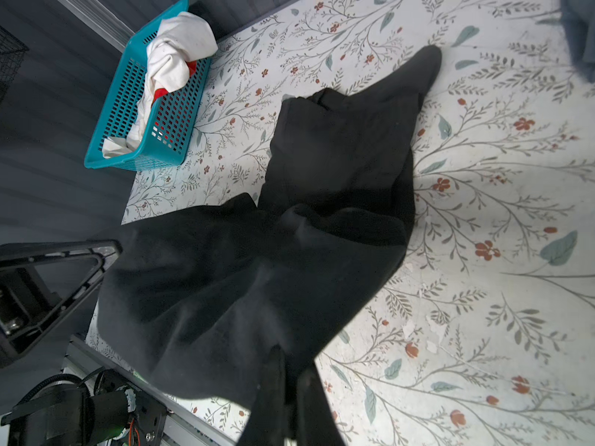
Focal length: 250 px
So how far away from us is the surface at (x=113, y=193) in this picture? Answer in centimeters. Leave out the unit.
66.6

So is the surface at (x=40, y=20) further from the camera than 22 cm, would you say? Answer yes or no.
yes

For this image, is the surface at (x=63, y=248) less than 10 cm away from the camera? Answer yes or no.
no

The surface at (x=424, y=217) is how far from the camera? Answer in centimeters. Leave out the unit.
27.7

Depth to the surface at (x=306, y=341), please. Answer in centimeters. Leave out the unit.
9.1

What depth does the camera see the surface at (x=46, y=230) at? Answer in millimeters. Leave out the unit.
552

